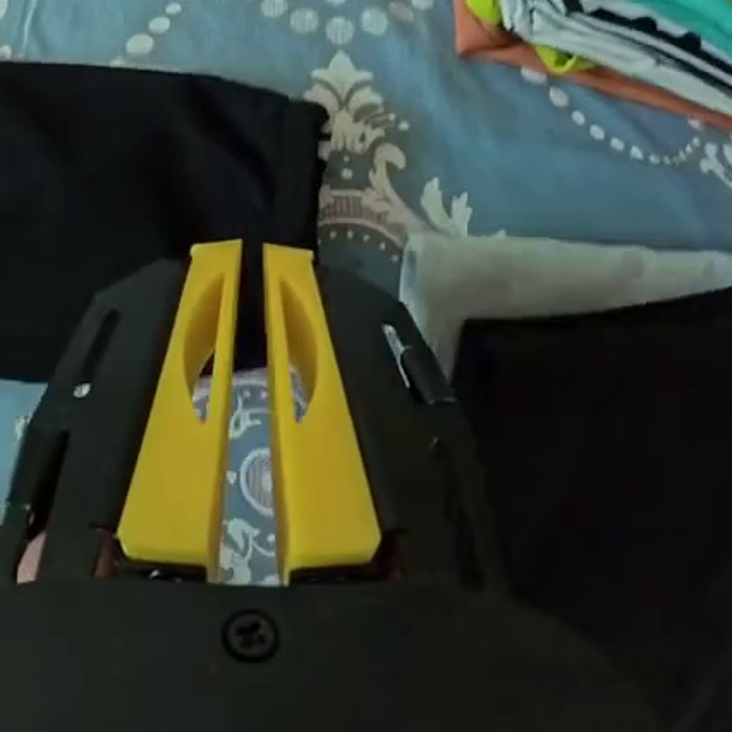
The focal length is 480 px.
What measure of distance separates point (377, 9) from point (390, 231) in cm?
14.5

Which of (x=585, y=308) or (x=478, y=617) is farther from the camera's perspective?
(x=585, y=308)

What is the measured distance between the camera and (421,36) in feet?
0.809

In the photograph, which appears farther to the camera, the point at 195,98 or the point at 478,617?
the point at 195,98

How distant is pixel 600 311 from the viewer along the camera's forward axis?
21.8 cm

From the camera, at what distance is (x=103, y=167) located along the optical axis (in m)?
0.212

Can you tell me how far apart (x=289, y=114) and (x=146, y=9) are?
13.7cm

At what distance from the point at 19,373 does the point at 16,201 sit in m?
0.098

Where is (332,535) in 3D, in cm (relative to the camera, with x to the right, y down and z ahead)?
(-0.4, 2.4, 6.8)

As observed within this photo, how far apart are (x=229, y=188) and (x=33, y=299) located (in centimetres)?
12.1

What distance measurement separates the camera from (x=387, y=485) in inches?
2.94

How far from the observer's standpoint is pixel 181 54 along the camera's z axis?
0.228m

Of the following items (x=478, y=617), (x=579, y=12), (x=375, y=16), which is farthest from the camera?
(x=375, y=16)

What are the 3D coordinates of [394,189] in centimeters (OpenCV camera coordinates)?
(1.7, -9.1, 24.2)

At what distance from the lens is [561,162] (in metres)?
0.257

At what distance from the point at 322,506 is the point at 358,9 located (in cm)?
29.0

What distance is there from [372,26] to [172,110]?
0.132 m

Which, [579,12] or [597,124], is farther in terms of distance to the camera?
[597,124]

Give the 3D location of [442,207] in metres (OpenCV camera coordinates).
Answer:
(0.043, -0.082, 0.246)

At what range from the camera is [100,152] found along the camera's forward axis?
0.212 meters

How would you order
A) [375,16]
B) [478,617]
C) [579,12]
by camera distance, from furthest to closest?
[375,16]
[579,12]
[478,617]

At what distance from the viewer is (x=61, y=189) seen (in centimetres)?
21.1

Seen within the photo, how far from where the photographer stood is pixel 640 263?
220mm
